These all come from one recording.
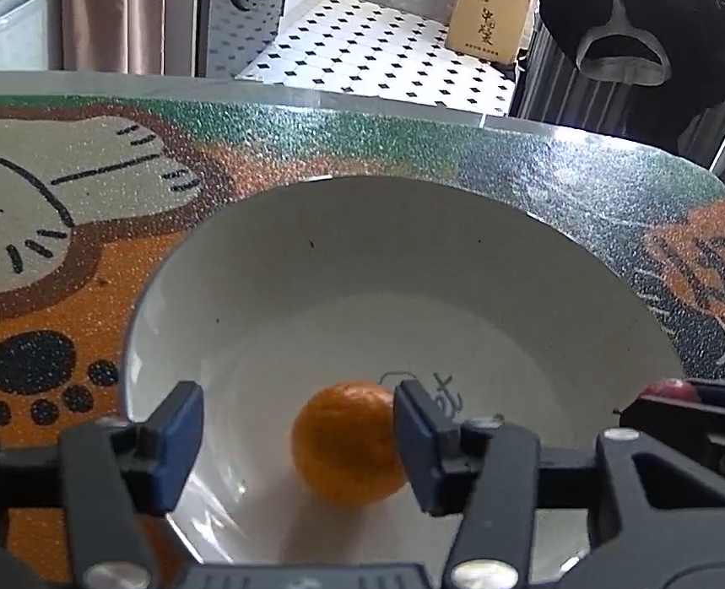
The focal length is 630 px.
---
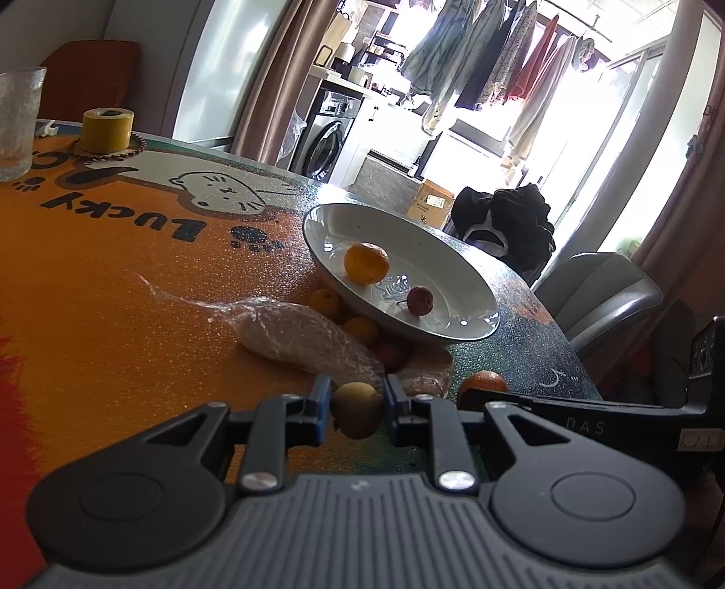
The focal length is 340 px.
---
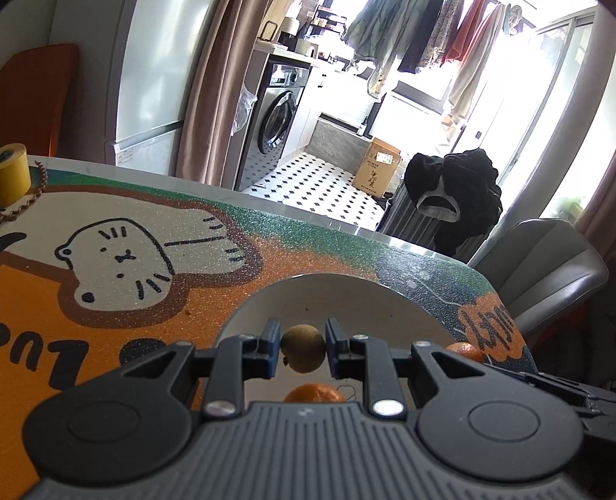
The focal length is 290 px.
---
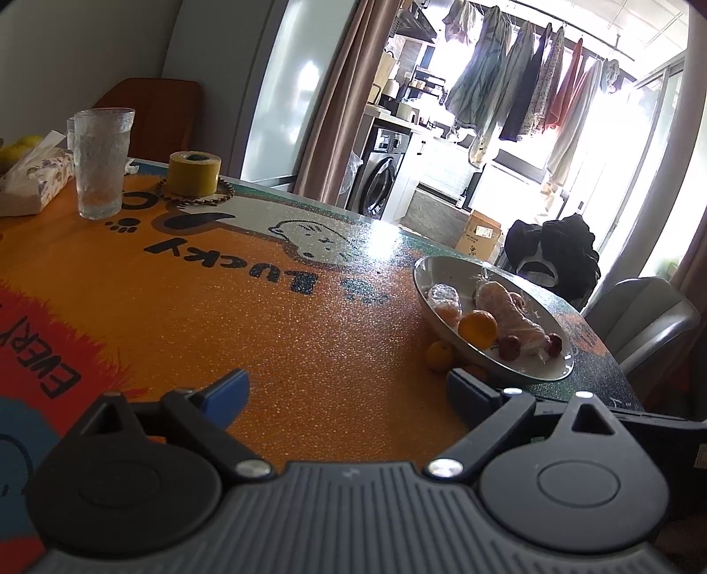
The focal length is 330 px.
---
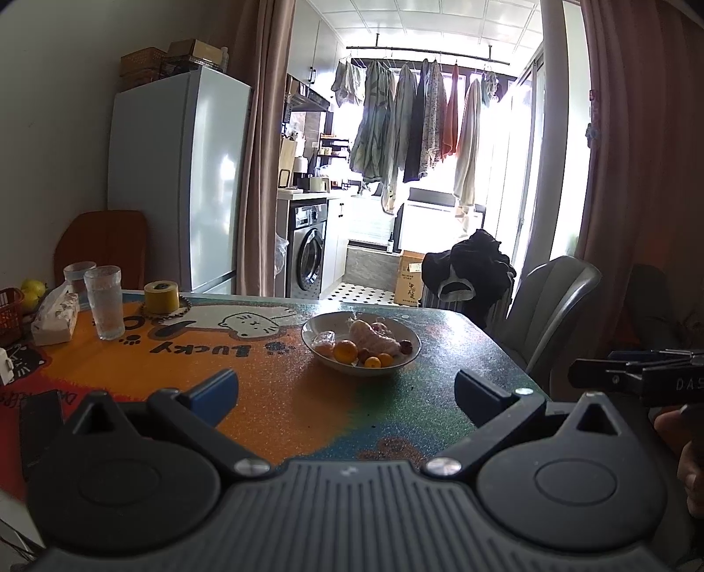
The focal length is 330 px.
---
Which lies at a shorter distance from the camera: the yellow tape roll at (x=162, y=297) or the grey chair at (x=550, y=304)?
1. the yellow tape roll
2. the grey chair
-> 1
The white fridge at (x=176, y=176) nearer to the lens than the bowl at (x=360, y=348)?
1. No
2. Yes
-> 1
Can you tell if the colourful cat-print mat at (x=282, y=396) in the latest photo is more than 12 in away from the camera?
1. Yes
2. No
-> 1
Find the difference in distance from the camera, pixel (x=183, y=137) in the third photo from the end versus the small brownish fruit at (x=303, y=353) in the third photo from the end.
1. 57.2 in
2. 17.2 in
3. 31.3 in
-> 3
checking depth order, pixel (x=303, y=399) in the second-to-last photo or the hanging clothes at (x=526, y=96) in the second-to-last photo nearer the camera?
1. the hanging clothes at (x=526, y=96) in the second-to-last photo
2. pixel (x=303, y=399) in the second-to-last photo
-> 2
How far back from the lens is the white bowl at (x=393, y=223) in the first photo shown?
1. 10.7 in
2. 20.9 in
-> 1
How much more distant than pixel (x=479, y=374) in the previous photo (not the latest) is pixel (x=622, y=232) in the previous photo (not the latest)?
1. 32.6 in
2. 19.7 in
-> 1
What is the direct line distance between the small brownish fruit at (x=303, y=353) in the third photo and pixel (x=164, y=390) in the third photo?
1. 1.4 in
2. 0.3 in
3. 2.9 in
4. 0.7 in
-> 3
